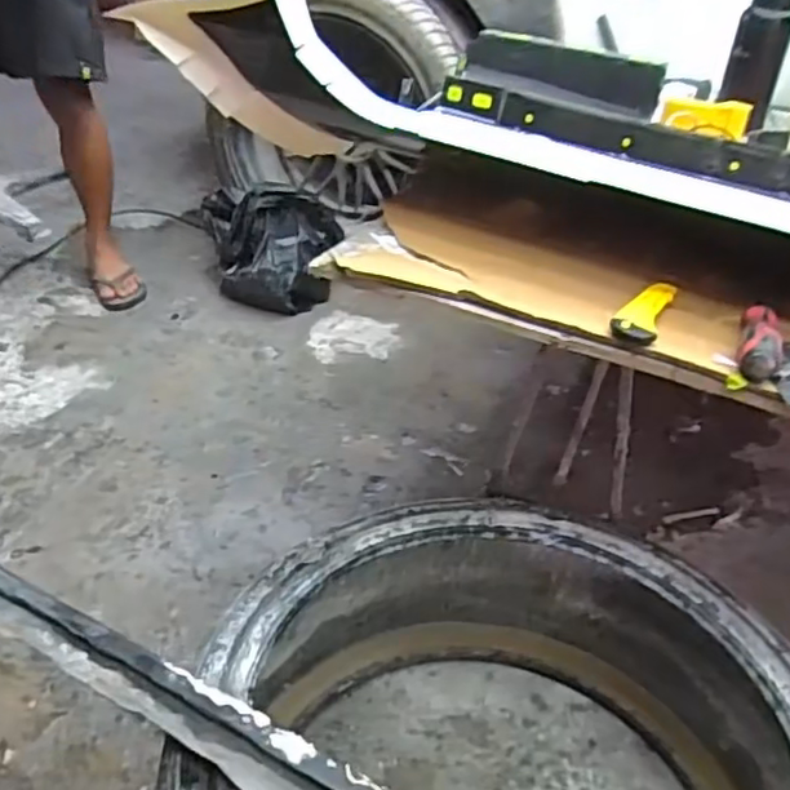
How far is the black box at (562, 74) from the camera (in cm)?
130.9
